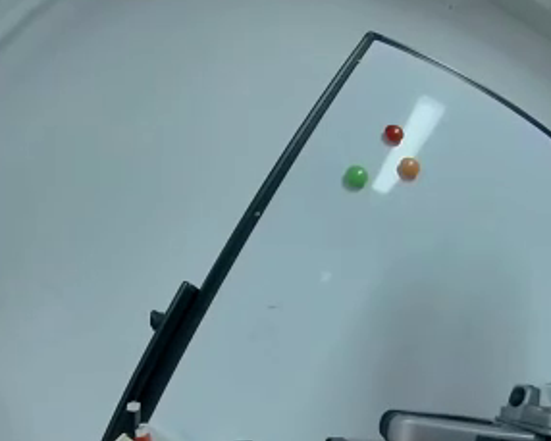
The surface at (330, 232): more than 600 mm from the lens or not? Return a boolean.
false
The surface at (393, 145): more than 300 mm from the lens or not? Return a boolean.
true
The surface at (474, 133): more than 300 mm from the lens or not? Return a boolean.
true
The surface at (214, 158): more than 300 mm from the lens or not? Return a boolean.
true
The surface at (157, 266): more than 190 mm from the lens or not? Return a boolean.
true
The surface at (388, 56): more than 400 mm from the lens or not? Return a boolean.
true
